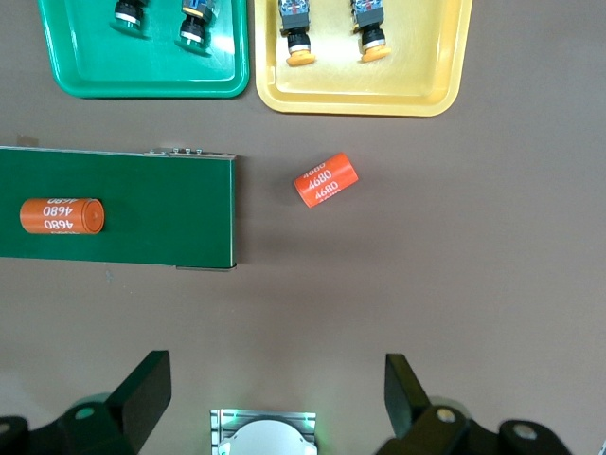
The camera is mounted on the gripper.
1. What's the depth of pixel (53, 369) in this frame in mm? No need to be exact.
649 millimetres
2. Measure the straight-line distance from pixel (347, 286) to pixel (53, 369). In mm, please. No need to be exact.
544 millimetres
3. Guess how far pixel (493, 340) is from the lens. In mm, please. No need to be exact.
635 millimetres
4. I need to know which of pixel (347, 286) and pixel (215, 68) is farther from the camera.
Pixel (347, 286)
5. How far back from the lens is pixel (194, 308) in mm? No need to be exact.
610 millimetres
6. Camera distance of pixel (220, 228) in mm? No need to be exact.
493 millimetres
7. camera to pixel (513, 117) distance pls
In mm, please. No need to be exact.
513 millimetres
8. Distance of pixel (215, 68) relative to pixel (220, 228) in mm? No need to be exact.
215 millimetres
